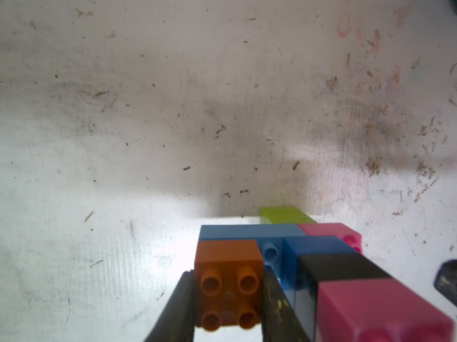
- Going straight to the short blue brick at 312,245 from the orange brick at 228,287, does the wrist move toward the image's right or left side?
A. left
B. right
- B
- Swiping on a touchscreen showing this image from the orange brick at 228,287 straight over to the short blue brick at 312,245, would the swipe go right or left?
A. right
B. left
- A
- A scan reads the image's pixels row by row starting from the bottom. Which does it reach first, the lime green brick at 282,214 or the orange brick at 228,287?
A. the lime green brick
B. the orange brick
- B
